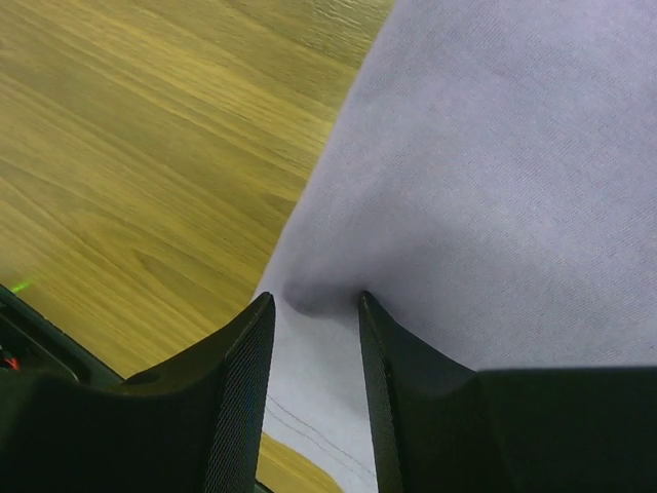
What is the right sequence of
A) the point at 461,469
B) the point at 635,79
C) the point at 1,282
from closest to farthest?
the point at 461,469, the point at 635,79, the point at 1,282

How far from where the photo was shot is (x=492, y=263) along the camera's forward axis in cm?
12.6

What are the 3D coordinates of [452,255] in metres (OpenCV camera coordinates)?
(0.039, 0.002, 0.130)

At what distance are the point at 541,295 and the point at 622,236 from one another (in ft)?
0.09

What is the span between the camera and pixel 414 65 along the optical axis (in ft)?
0.37

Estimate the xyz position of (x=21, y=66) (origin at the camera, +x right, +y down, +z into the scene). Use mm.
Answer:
(-143, -84, 183)

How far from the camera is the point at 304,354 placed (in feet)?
0.59

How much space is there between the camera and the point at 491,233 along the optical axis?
0.12 meters

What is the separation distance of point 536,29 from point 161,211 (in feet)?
0.52

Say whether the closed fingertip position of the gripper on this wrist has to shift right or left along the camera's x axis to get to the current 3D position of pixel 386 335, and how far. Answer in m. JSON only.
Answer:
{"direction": "right", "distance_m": 0.020}

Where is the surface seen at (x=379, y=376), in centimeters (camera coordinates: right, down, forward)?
(1.1, 2.8, 8.8)

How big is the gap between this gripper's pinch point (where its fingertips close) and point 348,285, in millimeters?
15

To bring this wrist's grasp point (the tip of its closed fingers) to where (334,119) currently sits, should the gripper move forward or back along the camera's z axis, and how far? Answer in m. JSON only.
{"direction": "back", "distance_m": 0.019}

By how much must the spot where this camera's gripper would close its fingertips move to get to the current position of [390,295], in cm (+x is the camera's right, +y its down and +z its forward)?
(2.8, -0.3, -0.2)

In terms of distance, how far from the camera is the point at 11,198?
0.765 ft

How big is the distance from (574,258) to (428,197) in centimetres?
4.5

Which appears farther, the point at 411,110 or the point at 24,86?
the point at 24,86

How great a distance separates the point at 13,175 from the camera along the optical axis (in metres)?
0.22

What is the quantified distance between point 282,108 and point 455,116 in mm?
57

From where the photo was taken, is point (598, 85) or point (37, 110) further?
point (37, 110)

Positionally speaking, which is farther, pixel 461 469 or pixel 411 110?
pixel 411 110

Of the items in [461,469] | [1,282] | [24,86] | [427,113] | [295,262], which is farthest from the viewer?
[1,282]

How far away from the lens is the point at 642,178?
99 millimetres

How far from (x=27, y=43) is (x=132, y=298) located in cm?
12.8

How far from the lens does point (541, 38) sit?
97 mm

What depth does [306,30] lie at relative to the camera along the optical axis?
0.12 metres

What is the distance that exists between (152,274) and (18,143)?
10.0 centimetres
